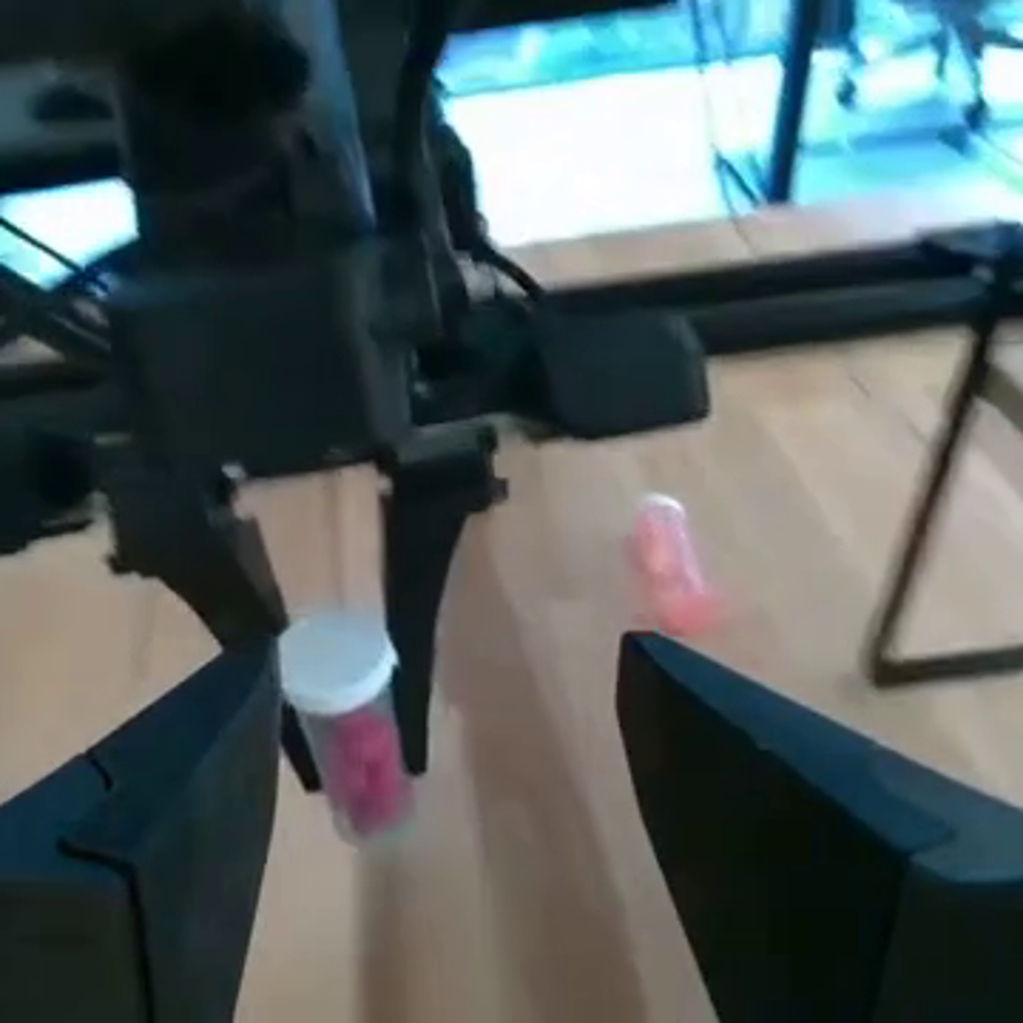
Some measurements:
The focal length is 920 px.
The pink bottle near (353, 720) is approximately 2.1 cm in width.
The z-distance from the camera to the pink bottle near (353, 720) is 19.5 cm.
